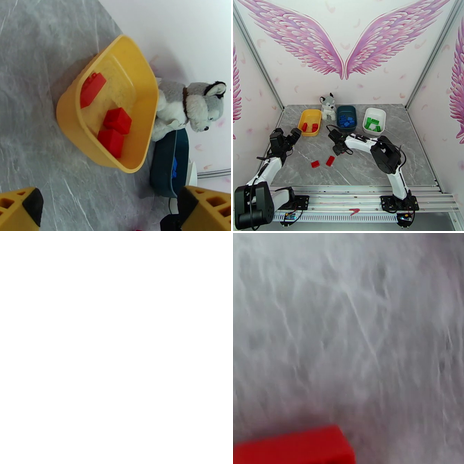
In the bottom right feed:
The blurred grey marble table at [322, 286] closer than 4 centimeters to the lens?
Answer:
Nope
For this image, determine the depth of the spot at pixel [360, 369]. In centimeters, please. Roughly is fine. Tell me briefly.
Answer:
9 centimeters, roughly.
What depth would a depth sensor at the camera report for the spot at pixel [365, 448]? In centimeters, please. Roughly is fine. Tell me briefly.
Answer:
Estimated at 9 centimeters.
Along the viewing direction, how far away is the spot at pixel [383, 446]? In centimeters, please. Roughly is fine. Tell me briefly.
Answer:
Somewhere near 10 centimeters.
Does the spot at pixel [349, 384] fall at a range of less than 15 centimeters from the camera?
Answer:
Yep
Between the blurred grey marble table at [322, 286] and the spot at pixel [369, 335], how far is it? In centimeters, please. Roughly is fine. Tell me briefly.
Answer:
About 2 centimeters, straight-line.
Is distance camera to the spot at pixel [405, 329] smaller than 20 centimeters?
Answer:
Yep
